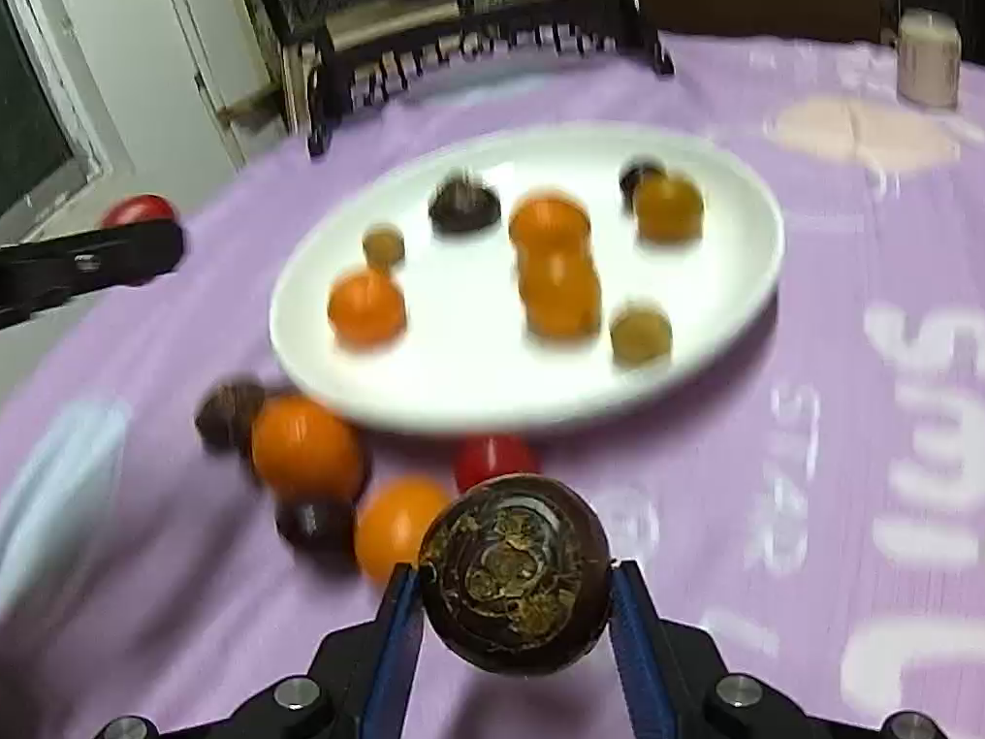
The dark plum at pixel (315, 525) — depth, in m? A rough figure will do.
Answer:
approx. 0.19 metres
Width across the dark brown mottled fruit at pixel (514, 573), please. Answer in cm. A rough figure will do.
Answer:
approx. 4 centimetres
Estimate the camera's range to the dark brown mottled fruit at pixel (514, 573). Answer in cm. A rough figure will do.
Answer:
approx. 11 centimetres
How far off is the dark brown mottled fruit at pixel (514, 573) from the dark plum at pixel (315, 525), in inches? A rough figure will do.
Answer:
approx. 4 inches
